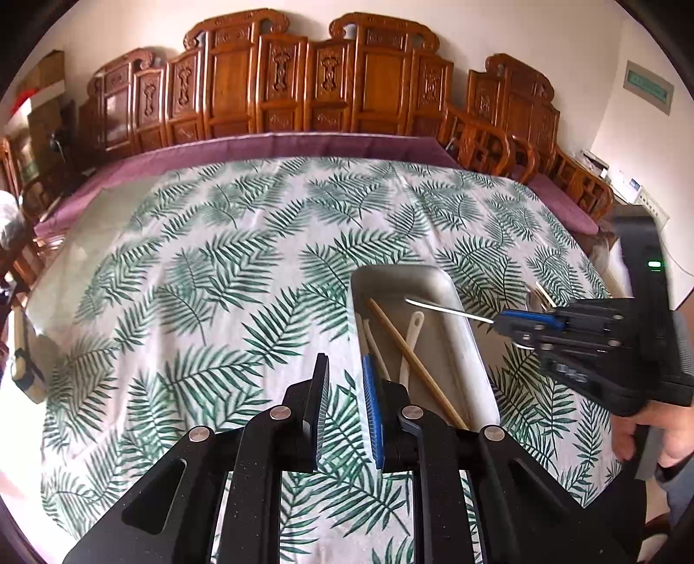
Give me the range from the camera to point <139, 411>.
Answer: Maybe 210 millimeters.
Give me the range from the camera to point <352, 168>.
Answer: Maybe 572 millimeters.
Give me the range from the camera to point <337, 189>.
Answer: Maybe 505 millimeters.
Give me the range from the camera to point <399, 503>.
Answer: Maybe 191 millimeters.
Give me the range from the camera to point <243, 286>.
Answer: Maybe 334 millimeters.
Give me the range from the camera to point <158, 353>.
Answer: Maybe 257 millimeters.
